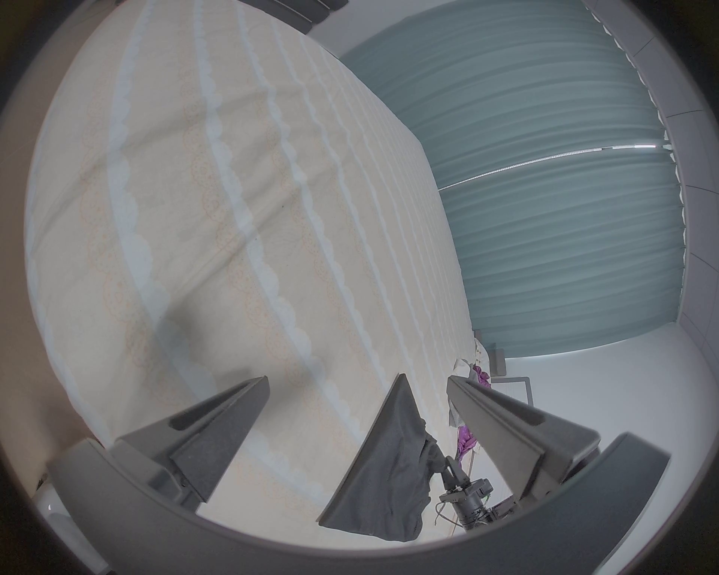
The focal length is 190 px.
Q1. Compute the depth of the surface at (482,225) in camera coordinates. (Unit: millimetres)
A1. It's roughly 1320 mm from the lens.

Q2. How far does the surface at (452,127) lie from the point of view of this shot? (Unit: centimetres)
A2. Roughly 111.7 cm.

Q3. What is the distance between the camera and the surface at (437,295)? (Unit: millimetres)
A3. 538 mm, roughly.

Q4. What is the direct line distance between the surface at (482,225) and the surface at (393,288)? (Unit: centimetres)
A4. ~144.7 cm

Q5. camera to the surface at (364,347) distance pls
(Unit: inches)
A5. 8.7 in, roughly.

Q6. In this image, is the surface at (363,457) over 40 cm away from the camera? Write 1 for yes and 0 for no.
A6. 0

